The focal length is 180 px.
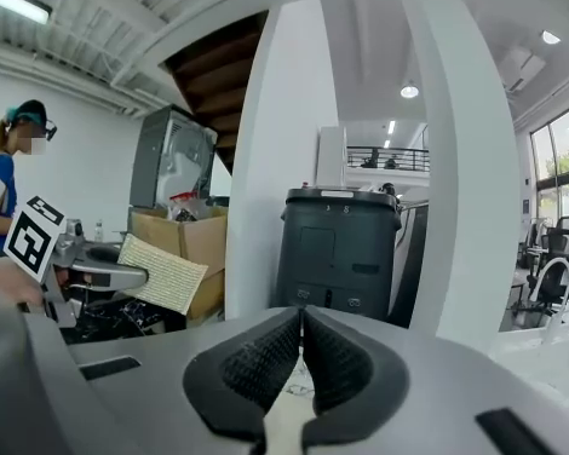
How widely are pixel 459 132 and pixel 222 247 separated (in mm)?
1036

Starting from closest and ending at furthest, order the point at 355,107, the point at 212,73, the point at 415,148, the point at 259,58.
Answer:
the point at 259,58
the point at 212,73
the point at 355,107
the point at 415,148

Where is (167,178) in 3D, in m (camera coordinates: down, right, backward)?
(-0.394, -0.979, -1.375)

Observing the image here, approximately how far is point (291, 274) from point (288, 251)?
111mm

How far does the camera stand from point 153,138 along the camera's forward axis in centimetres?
134.8

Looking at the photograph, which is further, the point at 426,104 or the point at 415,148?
the point at 415,148

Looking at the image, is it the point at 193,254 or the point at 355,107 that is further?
the point at 355,107

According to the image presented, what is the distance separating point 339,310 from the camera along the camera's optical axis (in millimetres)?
781

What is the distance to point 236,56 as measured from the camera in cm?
143.4

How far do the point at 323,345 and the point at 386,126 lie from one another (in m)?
6.204

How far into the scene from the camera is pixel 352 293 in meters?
0.764

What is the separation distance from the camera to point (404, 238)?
106.3 centimetres

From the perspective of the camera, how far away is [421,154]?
15.522 ft

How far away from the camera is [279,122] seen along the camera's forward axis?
106.9 cm

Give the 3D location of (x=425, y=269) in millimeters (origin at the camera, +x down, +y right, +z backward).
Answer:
(159, 503, -549)

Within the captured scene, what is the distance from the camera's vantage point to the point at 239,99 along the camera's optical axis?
1818 millimetres

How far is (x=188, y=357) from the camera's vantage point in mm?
56

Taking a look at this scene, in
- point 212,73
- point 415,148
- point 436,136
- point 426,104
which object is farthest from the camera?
point 415,148

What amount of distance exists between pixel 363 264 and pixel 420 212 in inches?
20.50

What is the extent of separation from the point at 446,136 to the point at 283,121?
0.994 m

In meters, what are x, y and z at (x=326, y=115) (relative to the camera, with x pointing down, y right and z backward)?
(-1.615, 0.584, -2.327)

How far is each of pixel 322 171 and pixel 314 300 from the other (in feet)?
4.821

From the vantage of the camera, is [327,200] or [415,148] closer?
[327,200]
